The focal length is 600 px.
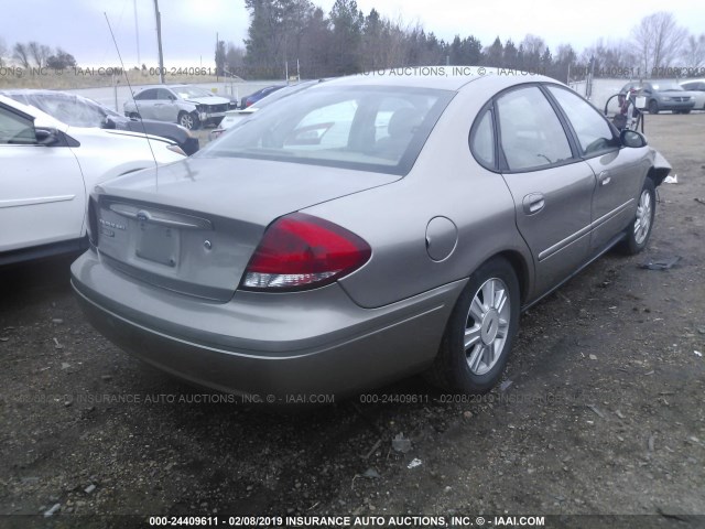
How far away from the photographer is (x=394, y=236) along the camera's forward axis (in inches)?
88.0

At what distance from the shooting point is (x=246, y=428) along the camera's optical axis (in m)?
2.70

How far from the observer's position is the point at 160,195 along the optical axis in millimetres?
2391

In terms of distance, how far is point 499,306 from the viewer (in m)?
2.94

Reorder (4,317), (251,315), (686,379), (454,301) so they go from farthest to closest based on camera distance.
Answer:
(4,317), (686,379), (454,301), (251,315)

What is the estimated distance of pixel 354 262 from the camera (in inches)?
83.6

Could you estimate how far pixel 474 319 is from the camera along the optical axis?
2.78m

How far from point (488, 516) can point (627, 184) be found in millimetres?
3009

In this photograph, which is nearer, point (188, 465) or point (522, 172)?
point (188, 465)

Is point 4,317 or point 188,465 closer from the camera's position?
point 188,465

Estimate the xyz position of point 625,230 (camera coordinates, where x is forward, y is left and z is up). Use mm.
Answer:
(4754, -2176, 268)

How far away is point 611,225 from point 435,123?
82.7 inches

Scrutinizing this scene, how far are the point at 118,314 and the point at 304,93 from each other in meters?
1.77

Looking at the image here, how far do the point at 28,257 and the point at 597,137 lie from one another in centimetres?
401

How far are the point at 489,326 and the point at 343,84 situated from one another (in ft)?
5.29

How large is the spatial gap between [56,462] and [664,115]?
28648mm

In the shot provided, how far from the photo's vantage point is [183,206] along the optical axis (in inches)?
89.5

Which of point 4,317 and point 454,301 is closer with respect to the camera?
point 454,301

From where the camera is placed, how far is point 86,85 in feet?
120

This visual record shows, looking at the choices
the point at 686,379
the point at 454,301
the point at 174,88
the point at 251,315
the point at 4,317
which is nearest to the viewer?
the point at 251,315

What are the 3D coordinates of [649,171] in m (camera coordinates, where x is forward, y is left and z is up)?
(4.90, -2.44, 0.77)

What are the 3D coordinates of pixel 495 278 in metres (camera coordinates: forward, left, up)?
(2.84, -0.68, -0.07)

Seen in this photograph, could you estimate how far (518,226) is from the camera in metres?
2.90
